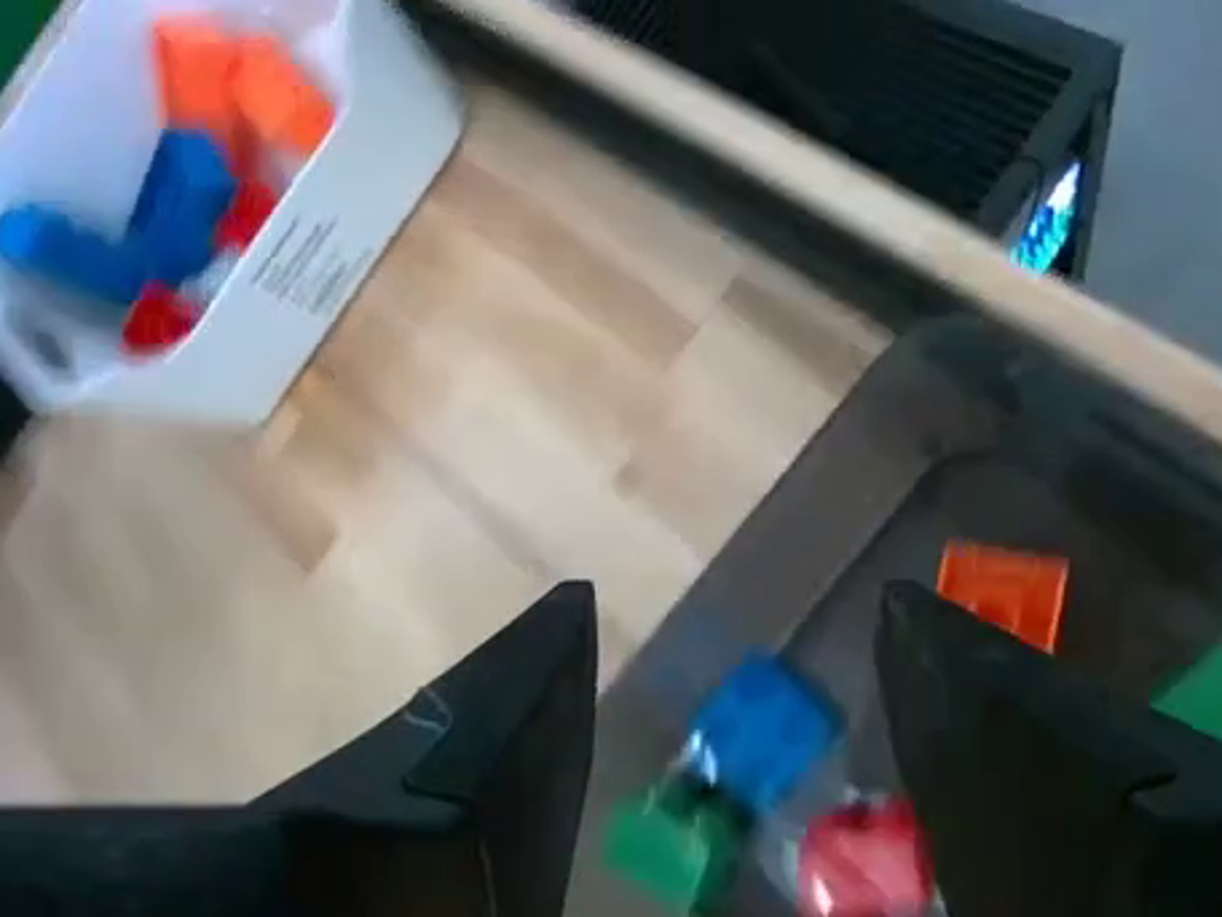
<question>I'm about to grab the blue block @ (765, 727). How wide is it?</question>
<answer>34 mm</answer>
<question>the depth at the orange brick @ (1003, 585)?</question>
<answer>232 mm</answer>
